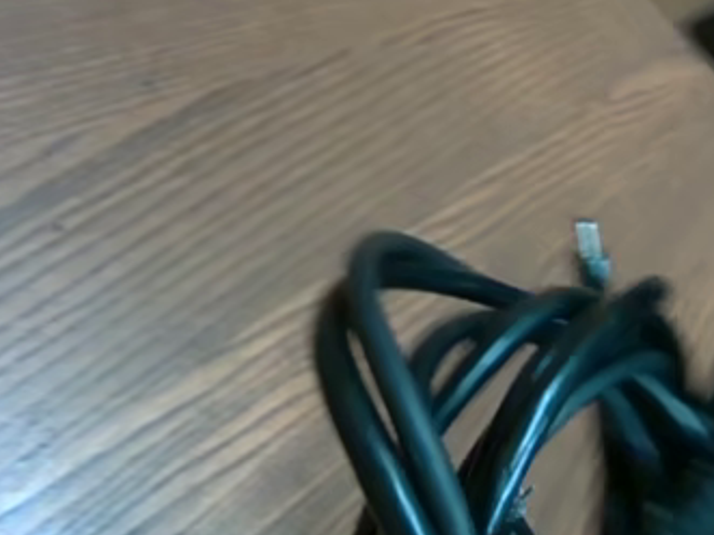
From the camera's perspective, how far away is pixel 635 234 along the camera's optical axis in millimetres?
522

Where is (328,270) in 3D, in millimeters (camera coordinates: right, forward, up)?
(-13, 371, -2)

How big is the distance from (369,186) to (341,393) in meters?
0.345

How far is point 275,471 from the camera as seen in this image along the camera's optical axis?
30.3 cm

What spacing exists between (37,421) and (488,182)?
30.6 centimetres

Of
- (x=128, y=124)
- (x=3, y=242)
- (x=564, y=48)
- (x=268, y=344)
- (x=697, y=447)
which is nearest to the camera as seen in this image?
(x=697, y=447)

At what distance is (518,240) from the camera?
0.454 m

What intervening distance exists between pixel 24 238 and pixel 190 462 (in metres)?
0.114

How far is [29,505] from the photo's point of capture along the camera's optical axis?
0.259m

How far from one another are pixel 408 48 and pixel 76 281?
0.295 meters

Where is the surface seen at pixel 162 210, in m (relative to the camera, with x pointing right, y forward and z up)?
(-0.088, 0.345, 0.026)

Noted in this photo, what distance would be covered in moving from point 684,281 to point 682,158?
0.522 ft

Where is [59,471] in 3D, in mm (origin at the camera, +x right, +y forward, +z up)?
(-106, 269, -74)

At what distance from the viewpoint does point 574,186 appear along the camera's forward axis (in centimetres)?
51.5

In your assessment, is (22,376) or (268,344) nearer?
(22,376)

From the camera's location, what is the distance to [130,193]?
342 mm

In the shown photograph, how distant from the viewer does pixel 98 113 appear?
14.07 inches

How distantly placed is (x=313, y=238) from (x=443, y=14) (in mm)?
267

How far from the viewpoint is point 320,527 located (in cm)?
29.8

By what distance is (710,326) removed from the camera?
1.670ft

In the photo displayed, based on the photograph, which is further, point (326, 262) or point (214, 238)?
point (326, 262)

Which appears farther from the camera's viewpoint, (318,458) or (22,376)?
(318,458)

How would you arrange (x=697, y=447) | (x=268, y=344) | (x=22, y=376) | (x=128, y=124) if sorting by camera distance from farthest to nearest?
1. (x=128, y=124)
2. (x=268, y=344)
3. (x=22, y=376)
4. (x=697, y=447)
